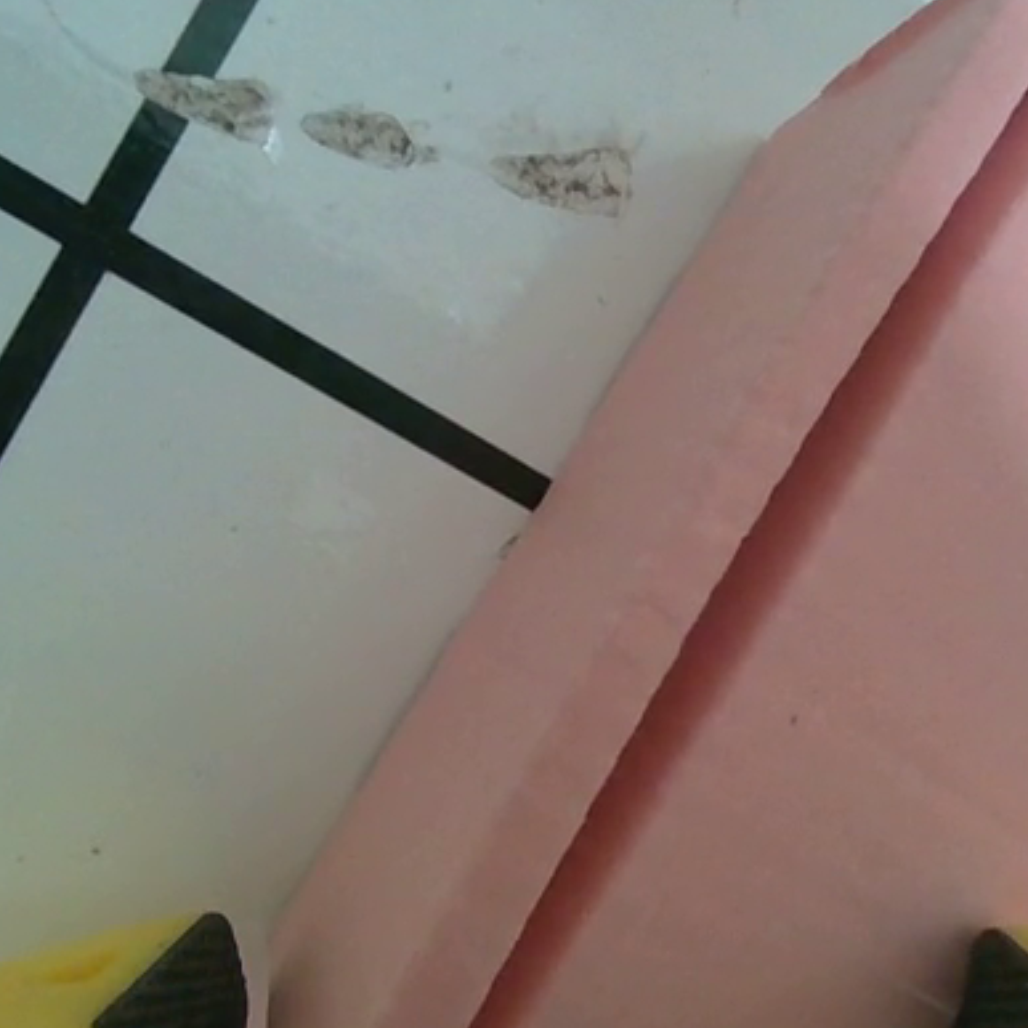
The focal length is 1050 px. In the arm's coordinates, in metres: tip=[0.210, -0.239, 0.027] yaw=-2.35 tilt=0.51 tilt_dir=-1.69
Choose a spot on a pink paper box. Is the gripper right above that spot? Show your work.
Pink paper box: at (973, 577)
Going straight down, the gripper lands at: (603, 967)
Error right in the image ≈ 0.024 m
Error up in the image ≈ 0.037 m
Image right, in the arm's axes = (cos(yaw), sin(yaw)) = (cos(-2.35), sin(-2.35)) = (-0.703, -0.711)
Image up, in the arm's axes = (-sin(yaw), cos(yaw)) = (0.711, -0.703)
Move = error right × image right + error up × image up = 0.024 × (-0.703, -0.711) + 0.037 × (0.711, -0.703) = (0.009, -0.043) m
New position = tip + move = (0.210, -0.239) + (0.009, -0.043) = (0.219, -0.282) m
Distance to move = √(0.009² + (-0.043)²) = 0.044 m
Lined up (within 0.02 m)? 0.044 ≥ 0.02, so no
